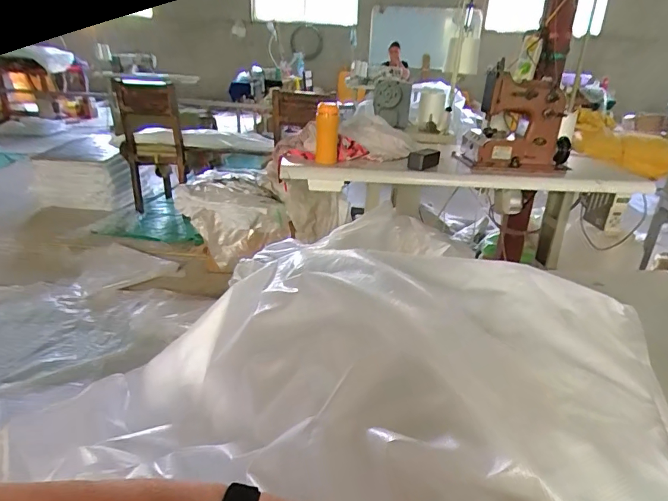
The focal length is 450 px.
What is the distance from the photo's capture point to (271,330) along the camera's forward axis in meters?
0.542

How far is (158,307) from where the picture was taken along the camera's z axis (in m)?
1.706

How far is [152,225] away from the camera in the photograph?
269.6cm

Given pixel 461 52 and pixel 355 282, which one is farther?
pixel 461 52

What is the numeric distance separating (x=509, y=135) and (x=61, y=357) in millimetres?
1690

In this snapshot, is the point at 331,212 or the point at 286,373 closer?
the point at 286,373

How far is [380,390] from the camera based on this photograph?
1.405ft

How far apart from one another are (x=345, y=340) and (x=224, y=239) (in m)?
1.485

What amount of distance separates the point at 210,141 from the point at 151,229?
2.060ft

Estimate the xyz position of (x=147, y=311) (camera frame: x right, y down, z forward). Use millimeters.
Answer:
(-707, 231, 1700)

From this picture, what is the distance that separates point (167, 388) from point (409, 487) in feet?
1.794

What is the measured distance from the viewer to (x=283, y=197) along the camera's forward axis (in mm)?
1842

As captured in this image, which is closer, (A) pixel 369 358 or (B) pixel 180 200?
(A) pixel 369 358

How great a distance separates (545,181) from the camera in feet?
4.625

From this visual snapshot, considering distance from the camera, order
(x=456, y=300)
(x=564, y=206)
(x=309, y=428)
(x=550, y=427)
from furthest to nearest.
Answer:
(x=564, y=206), (x=456, y=300), (x=309, y=428), (x=550, y=427)

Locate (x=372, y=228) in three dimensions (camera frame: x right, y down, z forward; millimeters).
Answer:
(102, -59, 1179)

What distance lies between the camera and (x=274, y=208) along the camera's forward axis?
6.167ft

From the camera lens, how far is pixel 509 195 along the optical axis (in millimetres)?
1543

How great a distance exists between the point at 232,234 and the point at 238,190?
0.198 metres

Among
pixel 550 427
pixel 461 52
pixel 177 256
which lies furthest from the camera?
pixel 177 256

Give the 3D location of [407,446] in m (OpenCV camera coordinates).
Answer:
(0.060, 0.158, 0.361)

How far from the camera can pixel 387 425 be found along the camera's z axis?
1.316 feet

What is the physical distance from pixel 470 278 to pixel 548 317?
0.095m
